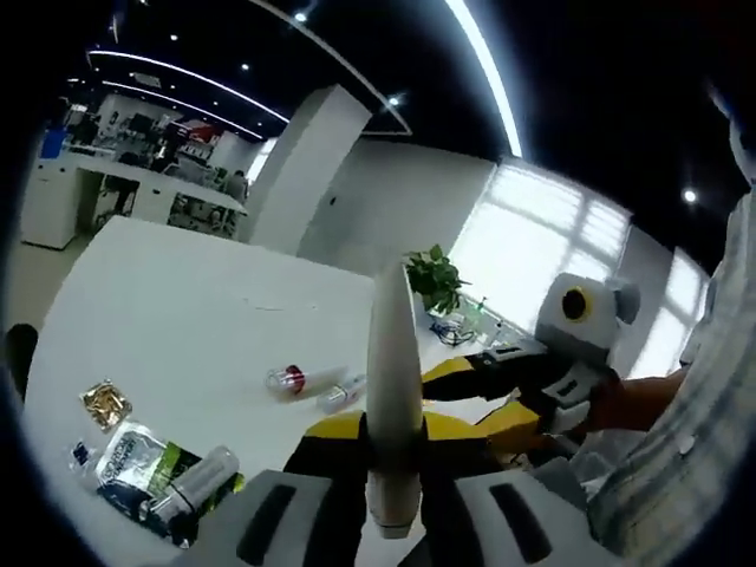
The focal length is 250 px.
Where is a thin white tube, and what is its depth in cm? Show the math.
Pixel: (395, 391)
Edges: (366, 400), (422, 400)
Apparent size = 422 − 366 = 56 px
True size ≈ 2.2 cm
Depth = focal length × true size / apparent size = 250 × 2.2 / 56 = 9.8 cm
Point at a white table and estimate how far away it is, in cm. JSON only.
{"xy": [177, 308], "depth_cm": 35.2}
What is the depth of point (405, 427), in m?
0.09
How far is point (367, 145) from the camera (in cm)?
343.2
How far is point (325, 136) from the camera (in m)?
2.38
